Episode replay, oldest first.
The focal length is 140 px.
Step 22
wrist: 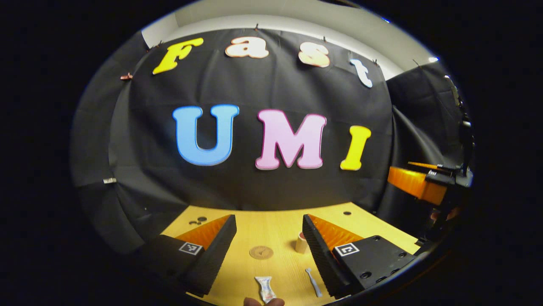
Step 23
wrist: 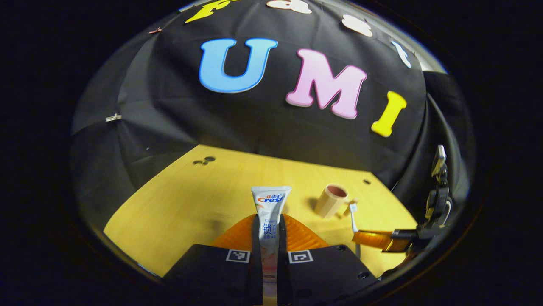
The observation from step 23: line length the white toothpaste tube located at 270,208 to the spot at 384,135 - 80.7 centimetres
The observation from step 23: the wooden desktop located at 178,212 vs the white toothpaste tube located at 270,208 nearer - the white toothpaste tube
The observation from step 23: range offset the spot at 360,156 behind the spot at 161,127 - 13.5 centimetres
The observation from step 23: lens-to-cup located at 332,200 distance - 33.9 centimetres
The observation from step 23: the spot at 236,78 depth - 44.8 centimetres
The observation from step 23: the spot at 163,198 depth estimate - 30.0 centimetres
